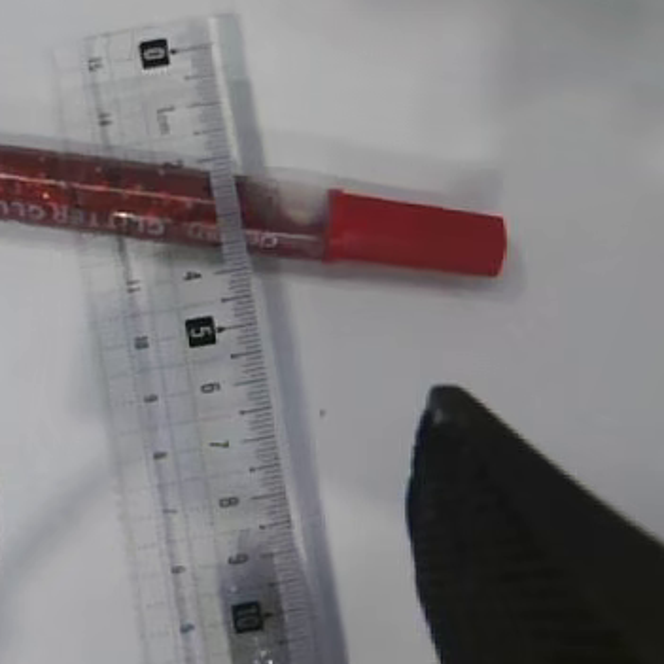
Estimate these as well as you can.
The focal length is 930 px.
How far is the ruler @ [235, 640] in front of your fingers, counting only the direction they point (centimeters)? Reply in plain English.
It's 2 cm.

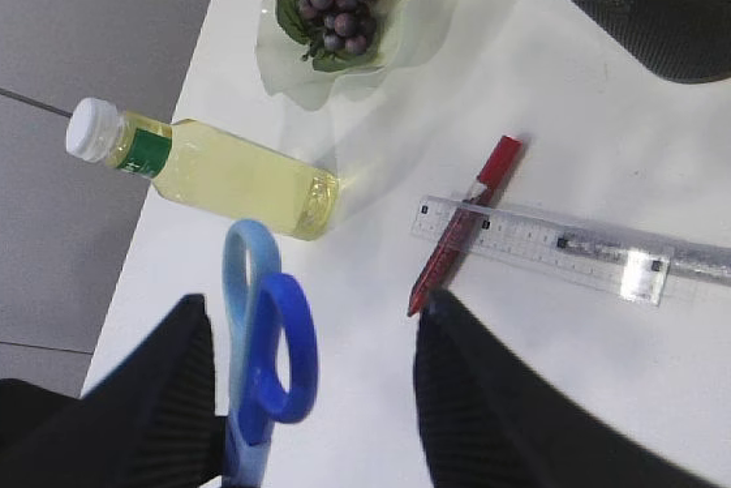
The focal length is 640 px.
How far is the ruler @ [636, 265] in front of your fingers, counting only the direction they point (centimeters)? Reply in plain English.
It's 17 cm.

